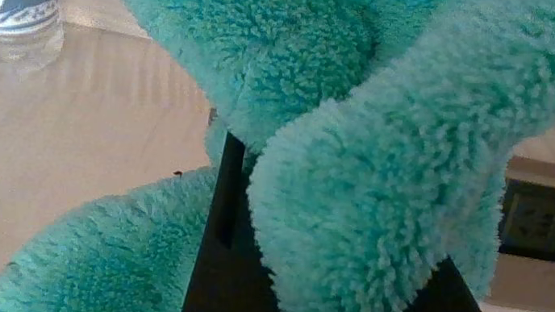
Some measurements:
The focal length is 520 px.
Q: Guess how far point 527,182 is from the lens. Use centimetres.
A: approx. 35.7cm
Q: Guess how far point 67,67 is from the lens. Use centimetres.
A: approx. 36.0cm
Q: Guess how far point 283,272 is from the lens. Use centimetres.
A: approx. 7.1cm
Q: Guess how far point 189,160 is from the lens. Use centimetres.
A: approx. 33.4cm
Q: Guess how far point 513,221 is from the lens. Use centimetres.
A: approx. 35.9cm
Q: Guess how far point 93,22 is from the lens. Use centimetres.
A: approx. 38.4cm
